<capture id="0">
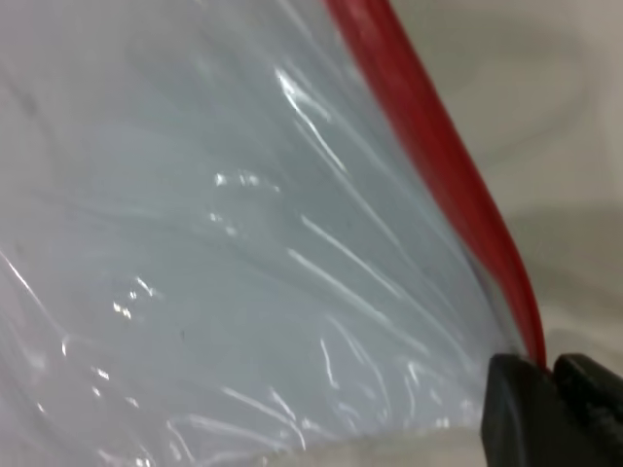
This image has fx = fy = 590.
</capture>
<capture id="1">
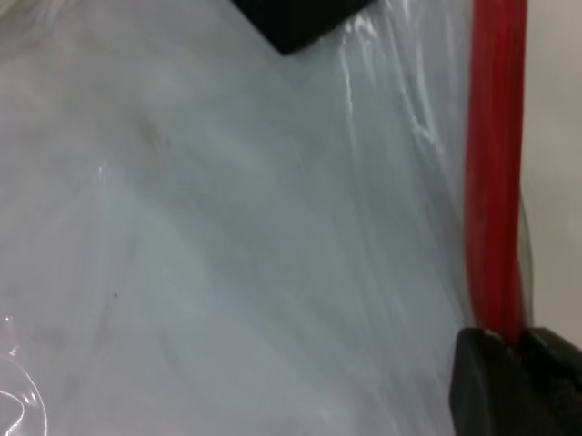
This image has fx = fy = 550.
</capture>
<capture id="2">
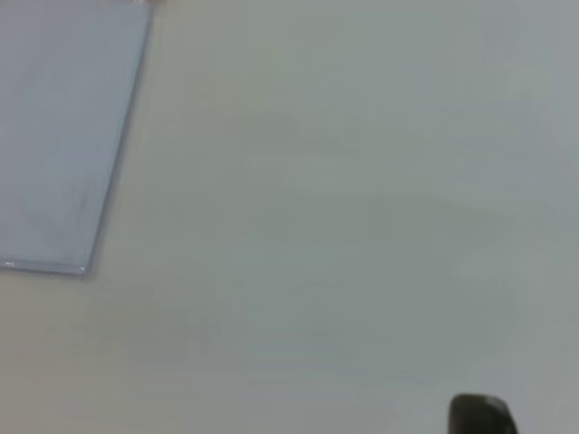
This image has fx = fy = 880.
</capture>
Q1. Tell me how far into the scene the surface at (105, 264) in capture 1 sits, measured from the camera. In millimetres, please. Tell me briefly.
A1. Roughly 258 mm from the viewpoint.

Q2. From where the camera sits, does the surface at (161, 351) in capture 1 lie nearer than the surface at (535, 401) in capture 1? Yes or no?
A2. No

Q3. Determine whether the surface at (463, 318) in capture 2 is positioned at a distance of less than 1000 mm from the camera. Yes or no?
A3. Yes

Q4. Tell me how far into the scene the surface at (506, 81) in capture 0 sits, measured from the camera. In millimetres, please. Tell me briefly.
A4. That's 172 mm.

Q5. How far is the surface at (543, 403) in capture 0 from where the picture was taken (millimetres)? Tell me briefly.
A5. 104 mm.

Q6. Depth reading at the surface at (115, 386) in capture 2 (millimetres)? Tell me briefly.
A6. Looks like 489 mm.

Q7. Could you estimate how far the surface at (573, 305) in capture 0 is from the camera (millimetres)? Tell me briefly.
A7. The camera is 165 mm from the surface at (573, 305) in capture 0.

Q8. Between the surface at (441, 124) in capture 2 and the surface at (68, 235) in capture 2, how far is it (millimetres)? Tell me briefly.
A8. Approximately 251 mm.

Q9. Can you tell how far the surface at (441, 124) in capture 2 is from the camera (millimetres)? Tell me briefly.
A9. 590 mm, roughly.

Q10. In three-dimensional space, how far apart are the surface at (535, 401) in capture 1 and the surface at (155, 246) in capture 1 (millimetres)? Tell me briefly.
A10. My estimate is 194 mm.

